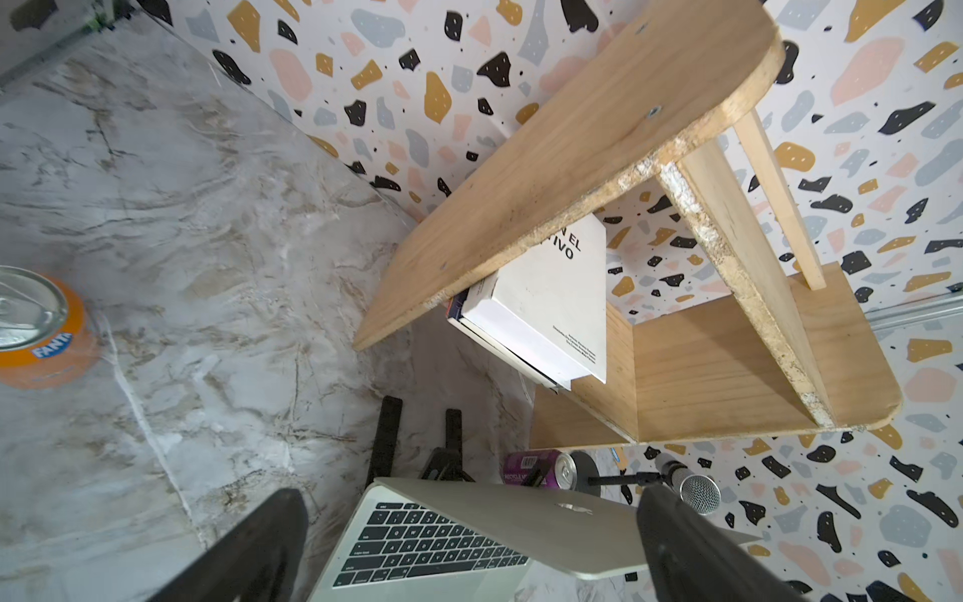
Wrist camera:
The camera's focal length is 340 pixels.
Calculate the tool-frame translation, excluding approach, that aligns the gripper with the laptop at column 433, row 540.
Move 4.6 centimeters to the left and 28.0 centimeters down.
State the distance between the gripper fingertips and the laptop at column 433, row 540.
32.5 centimeters, roughly.
